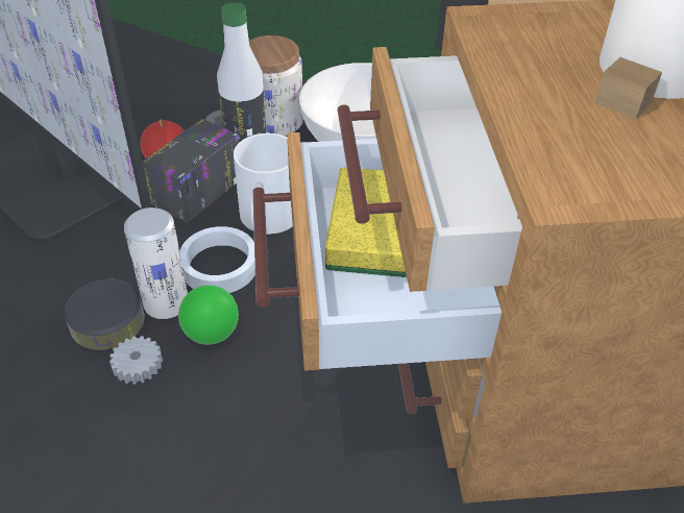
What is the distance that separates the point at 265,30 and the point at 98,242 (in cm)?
184.8

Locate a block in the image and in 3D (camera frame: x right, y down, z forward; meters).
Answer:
(628, 88), at (0.206, -0.121, 0.568)

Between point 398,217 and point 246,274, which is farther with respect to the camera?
point 246,274

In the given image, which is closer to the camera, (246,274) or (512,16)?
(512,16)

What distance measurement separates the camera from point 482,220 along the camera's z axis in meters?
0.62

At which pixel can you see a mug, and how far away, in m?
(263, 160), 1.025 m

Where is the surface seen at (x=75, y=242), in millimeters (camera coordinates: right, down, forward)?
(-343, -18, 998)

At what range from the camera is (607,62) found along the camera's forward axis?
2.017ft

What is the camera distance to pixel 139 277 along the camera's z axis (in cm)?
86.3

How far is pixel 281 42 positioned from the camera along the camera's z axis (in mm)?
1112

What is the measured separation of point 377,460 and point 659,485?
0.894ft

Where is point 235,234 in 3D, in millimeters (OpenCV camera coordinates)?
(-134, -28, 978)

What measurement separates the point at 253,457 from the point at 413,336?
26.6cm

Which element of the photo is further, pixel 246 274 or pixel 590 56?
pixel 246 274

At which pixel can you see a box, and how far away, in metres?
(192,170), 0.986 metres

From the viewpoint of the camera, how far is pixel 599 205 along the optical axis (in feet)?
1.67

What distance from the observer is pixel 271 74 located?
3.547 feet

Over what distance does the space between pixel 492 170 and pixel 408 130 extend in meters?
0.10

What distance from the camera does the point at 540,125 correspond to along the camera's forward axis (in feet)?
1.88

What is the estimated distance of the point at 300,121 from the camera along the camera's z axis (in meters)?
1.17
